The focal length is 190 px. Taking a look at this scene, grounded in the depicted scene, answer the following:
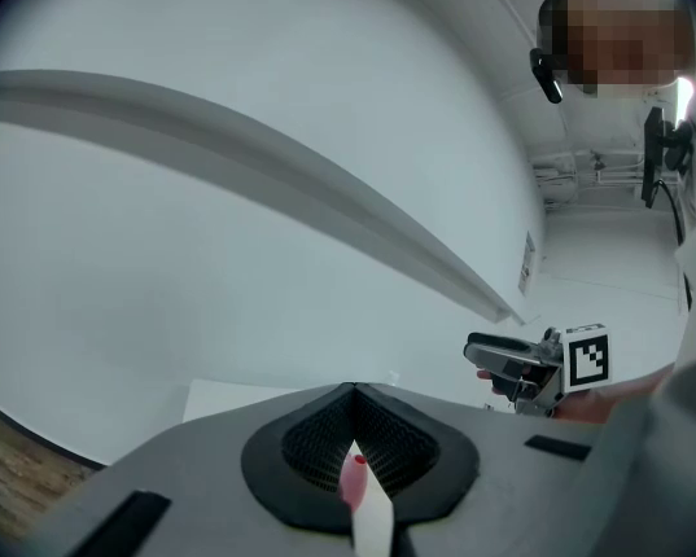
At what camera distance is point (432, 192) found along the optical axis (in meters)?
0.71

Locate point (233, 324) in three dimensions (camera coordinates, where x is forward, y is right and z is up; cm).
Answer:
(55.5, -35.7, -14.0)

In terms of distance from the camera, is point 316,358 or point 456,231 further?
point 456,231

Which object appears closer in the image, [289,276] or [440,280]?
[289,276]

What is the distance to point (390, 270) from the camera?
83.1 centimetres

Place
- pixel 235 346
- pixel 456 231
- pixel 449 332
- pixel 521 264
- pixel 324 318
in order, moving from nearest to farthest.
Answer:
pixel 235 346
pixel 324 318
pixel 456 231
pixel 449 332
pixel 521 264

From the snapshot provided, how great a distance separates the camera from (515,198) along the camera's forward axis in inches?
47.98

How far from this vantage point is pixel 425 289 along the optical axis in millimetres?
957

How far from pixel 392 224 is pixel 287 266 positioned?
17.59 inches

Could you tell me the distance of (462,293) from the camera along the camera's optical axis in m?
1.14

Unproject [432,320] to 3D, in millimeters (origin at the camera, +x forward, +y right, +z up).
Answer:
(1016, 466, -231)

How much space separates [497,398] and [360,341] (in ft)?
6.70

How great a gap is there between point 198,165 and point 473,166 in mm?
1207

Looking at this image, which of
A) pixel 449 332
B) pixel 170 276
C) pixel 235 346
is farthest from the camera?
pixel 449 332

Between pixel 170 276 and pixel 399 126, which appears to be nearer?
pixel 170 276

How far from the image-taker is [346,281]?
2.402 ft

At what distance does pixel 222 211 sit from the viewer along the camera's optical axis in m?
0.51

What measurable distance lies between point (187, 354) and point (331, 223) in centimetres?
64.1

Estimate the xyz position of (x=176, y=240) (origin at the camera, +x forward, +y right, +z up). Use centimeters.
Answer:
(45.6, -48.6, 11.5)

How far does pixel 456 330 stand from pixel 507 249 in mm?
710

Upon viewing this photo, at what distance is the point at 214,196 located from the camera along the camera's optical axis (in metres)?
0.49

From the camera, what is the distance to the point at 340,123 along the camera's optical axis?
1.653 feet

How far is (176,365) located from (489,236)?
156.1cm
